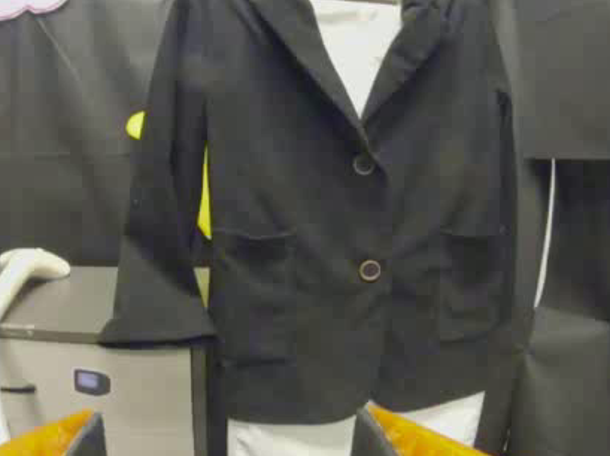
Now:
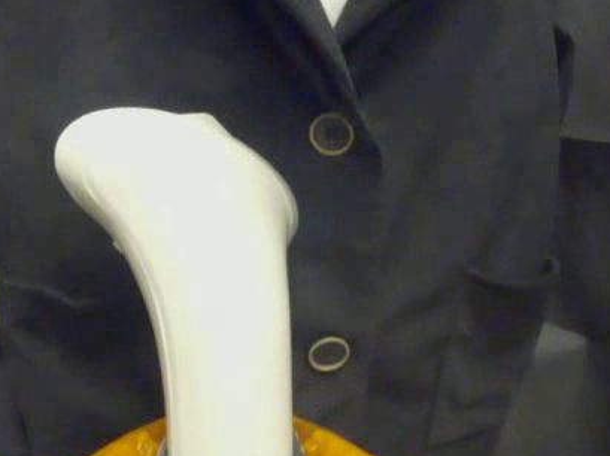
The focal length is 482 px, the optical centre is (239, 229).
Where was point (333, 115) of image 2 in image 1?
[362, 156]
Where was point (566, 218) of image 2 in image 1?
[583, 226]
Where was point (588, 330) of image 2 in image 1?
out of view
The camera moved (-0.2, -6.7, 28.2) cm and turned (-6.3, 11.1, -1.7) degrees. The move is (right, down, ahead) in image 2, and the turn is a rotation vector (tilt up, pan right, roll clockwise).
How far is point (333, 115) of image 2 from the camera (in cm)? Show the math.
Same point in image 1: (362, 156)
Lens distortion: too large to triangulate
Estimated depth ~ 21.4 cm
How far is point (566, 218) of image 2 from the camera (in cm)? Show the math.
Same point in image 1: (583, 226)
Lens distortion: too large to triangulate
Estimated depth ~ 74.3 cm
